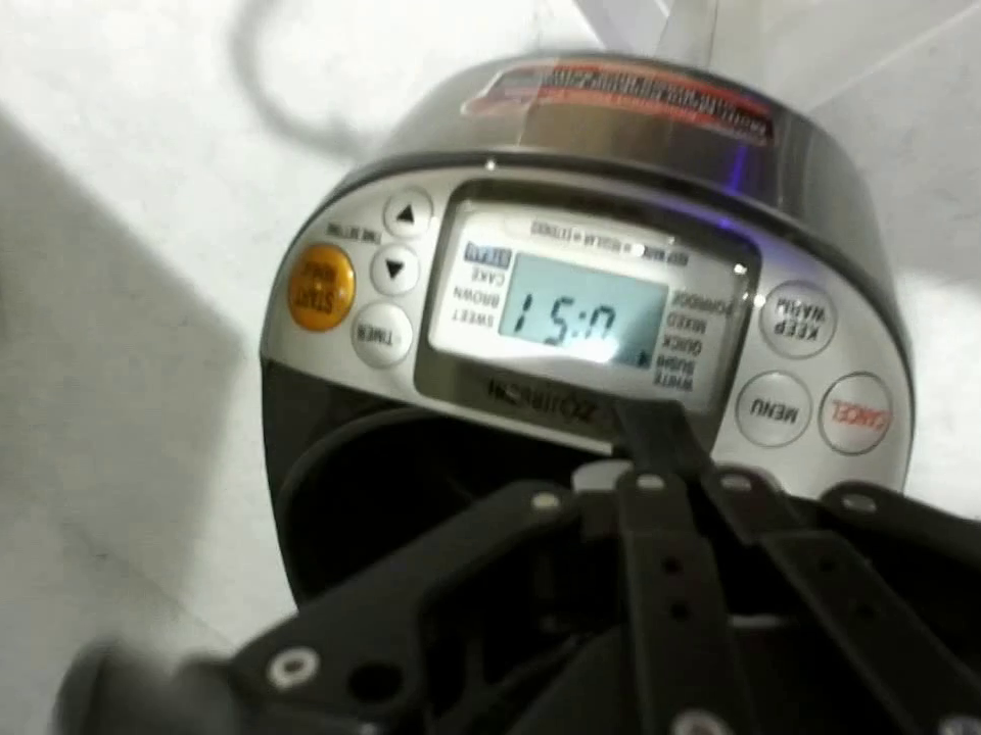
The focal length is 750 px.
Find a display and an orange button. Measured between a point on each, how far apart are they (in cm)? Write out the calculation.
Display: pixel (579, 309), depth: about 19.2 cm
Orange button: pixel (321, 284), depth: about 20.7 cm
Offset across the image: about 7.0 cm
Depth offset = 20.7 - 19.2 = 1.5 cm
Total distance = sqrt(offset across the image^2 + depth offset^2) = sqrt(7.0^2 + 1.5^2) = 7.2 cm
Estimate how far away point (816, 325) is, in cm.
19.0
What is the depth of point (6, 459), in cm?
65.2
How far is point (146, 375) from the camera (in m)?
0.538
